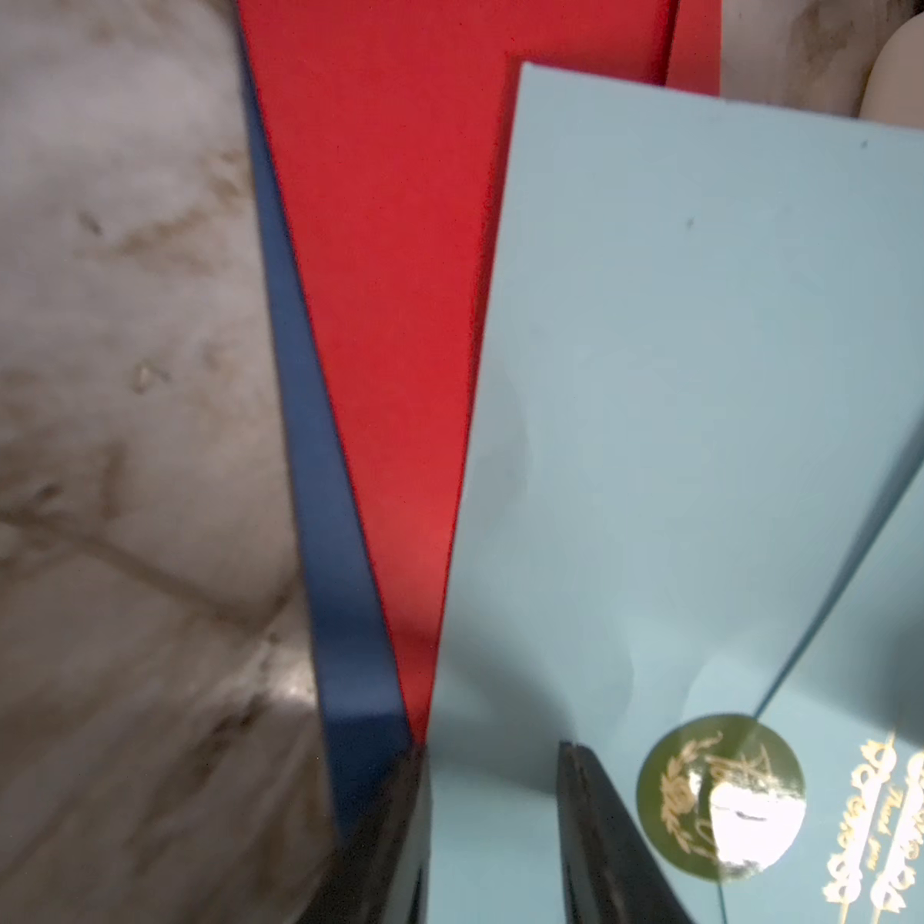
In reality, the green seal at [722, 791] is 3.1 cm wide.
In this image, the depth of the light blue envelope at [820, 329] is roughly 8.6 cm.
